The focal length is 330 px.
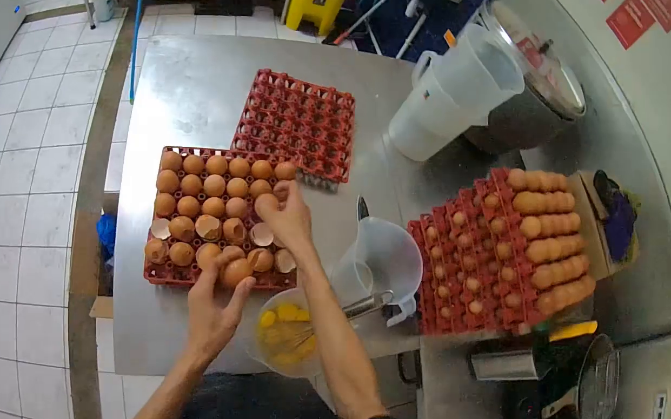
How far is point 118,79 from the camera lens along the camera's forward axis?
1.498 metres

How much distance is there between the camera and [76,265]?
1.167 metres

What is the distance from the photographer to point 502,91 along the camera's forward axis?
2.289 ft

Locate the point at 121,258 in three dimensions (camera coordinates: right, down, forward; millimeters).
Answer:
(-432, 102, 573)

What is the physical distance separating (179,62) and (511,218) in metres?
0.891

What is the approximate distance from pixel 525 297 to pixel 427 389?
0.377 m

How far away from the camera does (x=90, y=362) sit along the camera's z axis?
1034 mm

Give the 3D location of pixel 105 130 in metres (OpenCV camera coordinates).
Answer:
(-1.168, -0.424, 1.387)

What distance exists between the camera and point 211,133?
73.3 cm

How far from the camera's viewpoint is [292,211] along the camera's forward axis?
516 mm

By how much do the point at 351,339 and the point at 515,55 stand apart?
0.814m

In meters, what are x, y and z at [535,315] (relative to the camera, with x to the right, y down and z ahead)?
(0.355, 0.175, 0.479)

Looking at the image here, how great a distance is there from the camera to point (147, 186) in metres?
0.632

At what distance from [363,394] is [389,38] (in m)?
2.261

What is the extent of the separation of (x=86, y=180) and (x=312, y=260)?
4.773 ft

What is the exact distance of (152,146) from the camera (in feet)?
2.253

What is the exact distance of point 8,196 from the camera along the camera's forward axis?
1071mm
